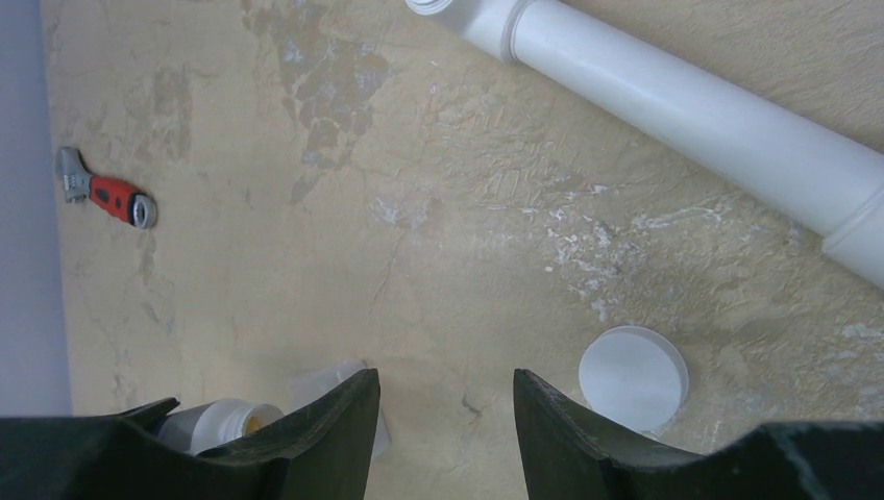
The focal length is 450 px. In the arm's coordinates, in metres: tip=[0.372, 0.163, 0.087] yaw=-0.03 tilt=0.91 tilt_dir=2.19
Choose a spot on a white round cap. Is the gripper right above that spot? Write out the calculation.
White round cap: pixel (634, 369)
Spot straight below the gripper: (543, 327)
Offset right in the picture: about 0.043 m
Offset up in the picture: about -0.009 m
Picture right, in the arm's axes = (cos(yaw), sin(yaw)) = (cos(-0.03), sin(-0.03)) = (1.000, -0.030)
Picture up, in the arm's axes = (-sin(yaw), cos(yaw)) = (0.030, 1.000)
Move = offset right * picture right + offset up * picture up = 0.043 * (1.000, -0.030) + (-0.009) * (0.030, 1.000) = (0.043, -0.010) m
New position = tip + move = (0.372, 0.163) + (0.043, -0.010) = (0.415, 0.153) m
Distance to move = sqrt(0.043^2 + (-0.010)^2) = 0.044 m
Lined up (within 0.02 m)? 0.044 >= 0.02, so no
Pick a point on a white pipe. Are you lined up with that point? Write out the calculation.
White pipe: pixel (811, 172)
Spot straight below the gripper: (543, 327)
Offset right in the picture: about 0.094 m
Offset up in the picture: about 0.061 m
Picture right, in the arm's axes = (cos(yaw), sin(yaw)) = (cos(-0.03), sin(-0.03)) = (1.000, -0.030)
Picture up, in the arm's axes = (-sin(yaw), cos(yaw)) = (0.030, 1.000)
Move = offset right * picture right + offset up * picture up = 0.094 * (1.000, -0.030) + 0.061 * (0.030, 1.000) = (0.096, 0.058) m
New position = tip + move = (0.372, 0.163) + (0.096, 0.058) = (0.468, 0.221) m
Distance to move = sqrt(0.096^2 + 0.058^2) = 0.112 m
Lined up (within 0.02 m)? 0.112 >= 0.02, so no
